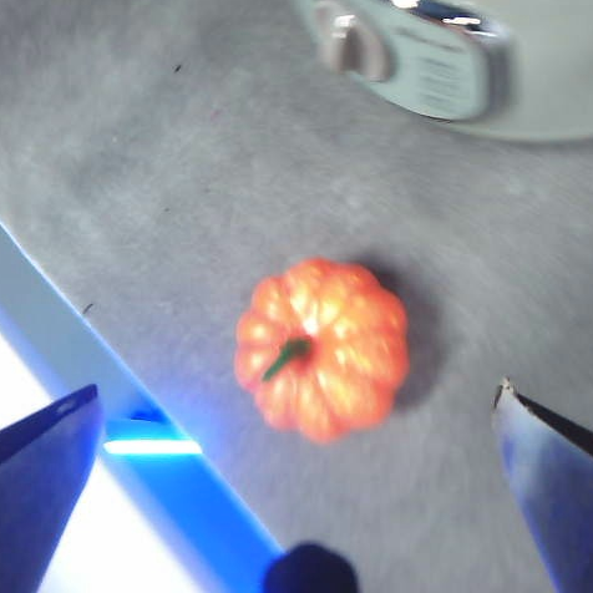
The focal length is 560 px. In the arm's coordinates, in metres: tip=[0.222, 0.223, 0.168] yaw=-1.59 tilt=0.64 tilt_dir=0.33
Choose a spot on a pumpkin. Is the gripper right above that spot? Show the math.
Pumpkin: pixel (322, 348)
Spot straight below the gripper: (362, 412)
Error right in the picture: about -0.017 m
Error up in the picture: about 0.028 m
Picture right, in the arm's axes = (cos(yaw), sin(yaw)) = (cos(-1.59), sin(-1.59)) = (-0.019, -1.000)
Picture up, in the arm's axes = (-sin(yaw), cos(yaw)) = (1.000, -0.019)
Move = error right * picture right + error up * picture up = -0.017 * (-0.019, -1.000) + 0.028 * (1.000, -0.019) = (0.028, 0.016) m
New position = tip + move = (0.222, 0.223) + (0.028, 0.016) = (0.250, 0.239) m
Length of the move = sqrt(0.028^2 + 0.016^2) = 0.032 m
Lined up (within 0.02 m)? 0.032 >= 0.02, so no
